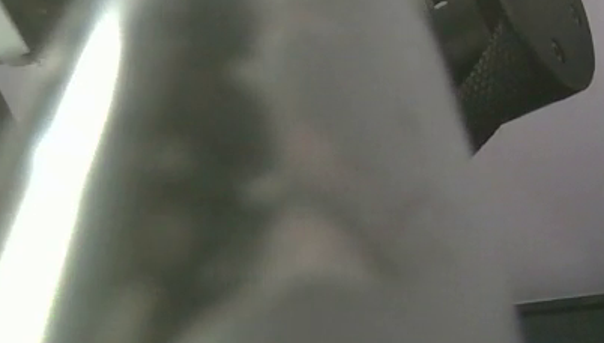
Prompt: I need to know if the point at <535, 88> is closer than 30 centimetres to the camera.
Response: Yes.

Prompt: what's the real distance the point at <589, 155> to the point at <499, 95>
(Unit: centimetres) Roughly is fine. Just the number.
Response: 49

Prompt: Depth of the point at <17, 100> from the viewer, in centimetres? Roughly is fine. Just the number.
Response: 66

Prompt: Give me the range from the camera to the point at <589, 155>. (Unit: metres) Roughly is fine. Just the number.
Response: 0.59

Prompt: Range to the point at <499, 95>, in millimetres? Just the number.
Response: 155

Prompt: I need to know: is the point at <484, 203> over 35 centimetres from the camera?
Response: Yes.

